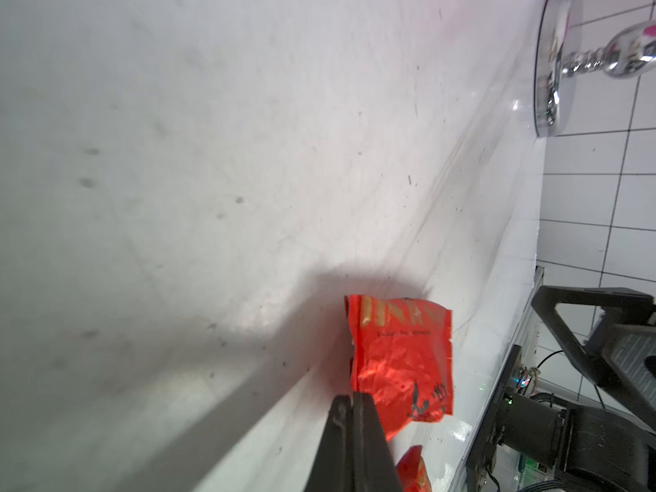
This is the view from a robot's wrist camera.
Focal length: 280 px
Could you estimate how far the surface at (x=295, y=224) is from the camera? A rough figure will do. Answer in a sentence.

The camera sees the surface at (x=295, y=224) at a depth of 89mm.

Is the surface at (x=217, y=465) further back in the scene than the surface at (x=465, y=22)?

No

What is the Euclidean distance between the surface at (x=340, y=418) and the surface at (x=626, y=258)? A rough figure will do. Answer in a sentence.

Measured in 3D, the distance from the surface at (x=340, y=418) to the surface at (x=626, y=258) is 621mm.

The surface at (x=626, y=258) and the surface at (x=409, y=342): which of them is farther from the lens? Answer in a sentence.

Depth comparison of the surface at (x=626, y=258) and the surface at (x=409, y=342): the farther is the surface at (x=626, y=258).

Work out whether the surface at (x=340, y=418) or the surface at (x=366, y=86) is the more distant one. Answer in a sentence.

When the surface at (x=340, y=418) and the surface at (x=366, y=86) are compared by camera distance, the farther is the surface at (x=366, y=86).

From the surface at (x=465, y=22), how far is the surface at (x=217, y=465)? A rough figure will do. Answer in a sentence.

The distance of the surface at (x=465, y=22) from the surface at (x=217, y=465) is about 220mm.

